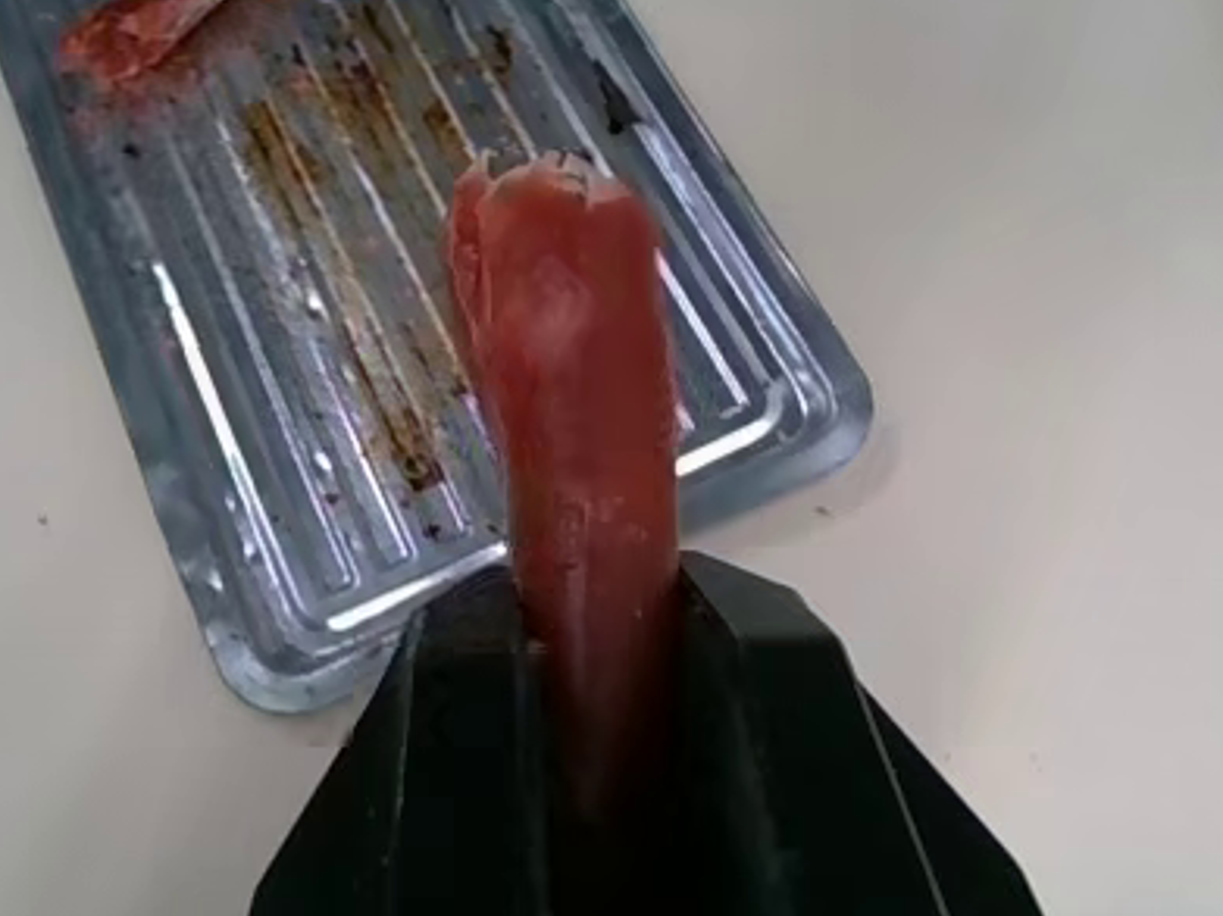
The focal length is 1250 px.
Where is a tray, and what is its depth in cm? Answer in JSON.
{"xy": [742, 392], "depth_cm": 26.2}
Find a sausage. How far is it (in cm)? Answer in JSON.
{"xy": [589, 436], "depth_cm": 9.0}
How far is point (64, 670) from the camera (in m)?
0.247
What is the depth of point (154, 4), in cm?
28.3
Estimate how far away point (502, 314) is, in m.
0.094
